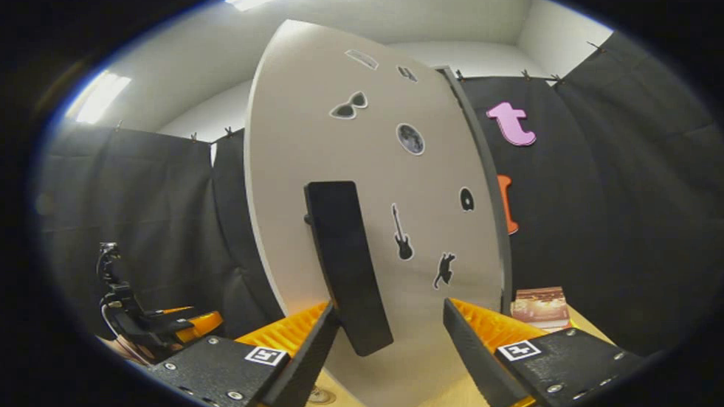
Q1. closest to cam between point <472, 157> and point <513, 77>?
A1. Point <472, 157>

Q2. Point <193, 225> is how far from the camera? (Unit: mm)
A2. 1050 mm

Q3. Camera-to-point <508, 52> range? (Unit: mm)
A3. 1464 mm

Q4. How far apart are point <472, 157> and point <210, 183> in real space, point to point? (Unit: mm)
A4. 1270 mm

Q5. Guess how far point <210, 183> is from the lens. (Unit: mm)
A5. 1107 mm

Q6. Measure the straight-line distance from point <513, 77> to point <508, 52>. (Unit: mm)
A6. 1196 mm

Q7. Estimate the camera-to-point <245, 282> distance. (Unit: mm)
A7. 1061 mm

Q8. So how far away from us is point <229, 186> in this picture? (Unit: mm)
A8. 1128 mm

